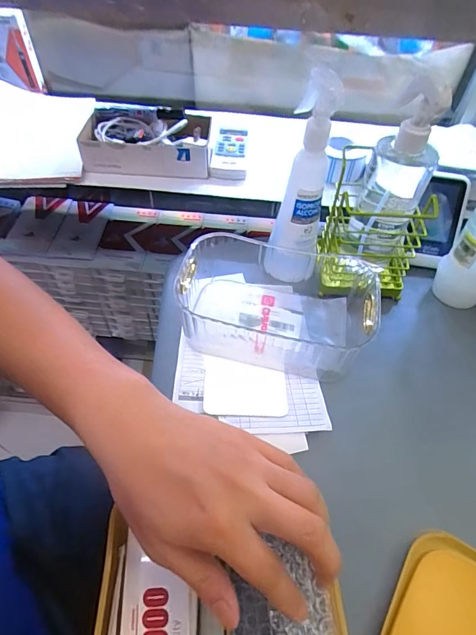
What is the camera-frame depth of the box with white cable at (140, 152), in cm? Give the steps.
Edge pixels: (77, 140), (208, 149)
Actual span parallel to the image plane ≈ 19.4 cm
Apparent span = √((208 − 77)² + (149 − 140)²) = 131 px
Focal length ≈ 390 px
Depth = focal length × actual span / apparent span = 390 × 19.4 / 131 = 57.8 cm
